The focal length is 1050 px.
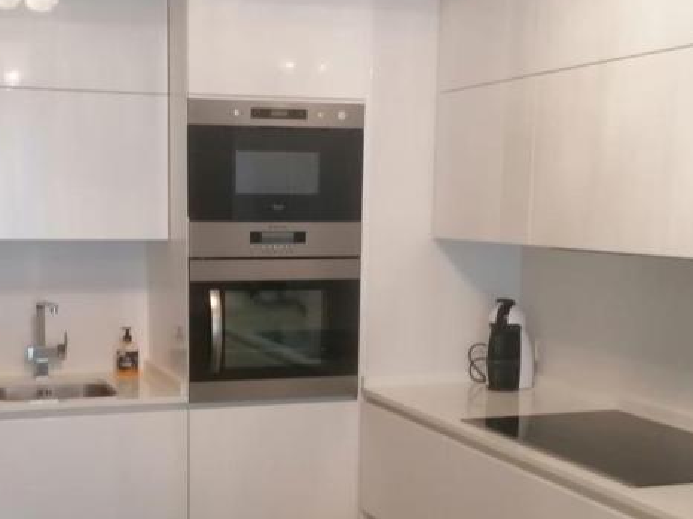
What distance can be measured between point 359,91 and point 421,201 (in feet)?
1.39

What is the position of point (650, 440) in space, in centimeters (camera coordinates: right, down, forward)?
(78, 47, 273)

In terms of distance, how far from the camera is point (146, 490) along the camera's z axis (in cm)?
321

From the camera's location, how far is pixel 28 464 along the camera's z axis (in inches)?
121

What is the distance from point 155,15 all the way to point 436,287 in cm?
128

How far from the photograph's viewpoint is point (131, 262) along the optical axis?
12.3 feet

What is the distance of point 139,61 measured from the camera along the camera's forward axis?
135 inches

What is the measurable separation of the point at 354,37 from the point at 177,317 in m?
1.05

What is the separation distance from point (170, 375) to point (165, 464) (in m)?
0.34

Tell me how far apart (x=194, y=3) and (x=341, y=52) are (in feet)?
1.62

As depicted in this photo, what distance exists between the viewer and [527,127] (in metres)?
3.08

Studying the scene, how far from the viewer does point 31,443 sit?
10.1 feet

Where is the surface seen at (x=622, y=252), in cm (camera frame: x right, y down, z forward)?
(68, -1, 268)

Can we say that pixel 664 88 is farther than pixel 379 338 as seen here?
No

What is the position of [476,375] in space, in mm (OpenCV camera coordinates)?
(439, 398, 3592)

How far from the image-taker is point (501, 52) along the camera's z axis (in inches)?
127

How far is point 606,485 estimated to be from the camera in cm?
231

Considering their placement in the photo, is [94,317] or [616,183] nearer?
[616,183]

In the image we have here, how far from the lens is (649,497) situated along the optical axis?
220 centimetres

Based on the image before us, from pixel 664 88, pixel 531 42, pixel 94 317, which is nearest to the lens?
pixel 664 88

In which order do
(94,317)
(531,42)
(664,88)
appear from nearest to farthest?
1. (664,88)
2. (531,42)
3. (94,317)

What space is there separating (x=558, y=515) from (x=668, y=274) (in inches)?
35.2
